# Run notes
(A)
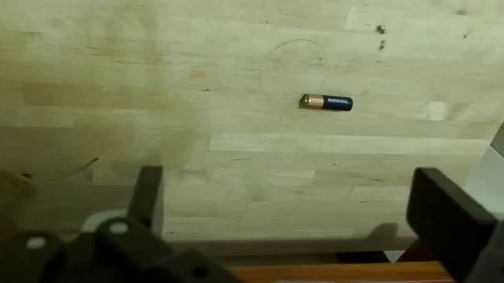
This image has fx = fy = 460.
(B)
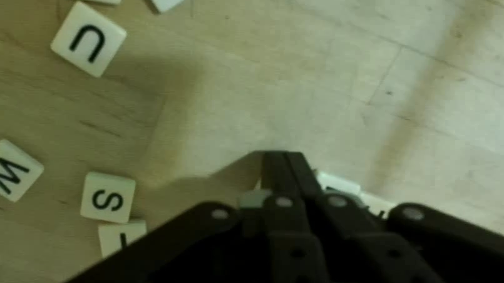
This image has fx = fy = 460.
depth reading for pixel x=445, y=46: 16.6 cm
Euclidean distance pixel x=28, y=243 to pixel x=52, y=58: 7.8 cm
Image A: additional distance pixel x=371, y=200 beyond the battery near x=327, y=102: 11.5 cm
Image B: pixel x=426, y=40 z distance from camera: 16.4 cm
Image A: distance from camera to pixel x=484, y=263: 10.0 cm
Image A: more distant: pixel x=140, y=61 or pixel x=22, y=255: pixel x=140, y=61
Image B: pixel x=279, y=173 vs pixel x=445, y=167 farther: pixel x=445, y=167
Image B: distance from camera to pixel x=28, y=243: 17.6 cm
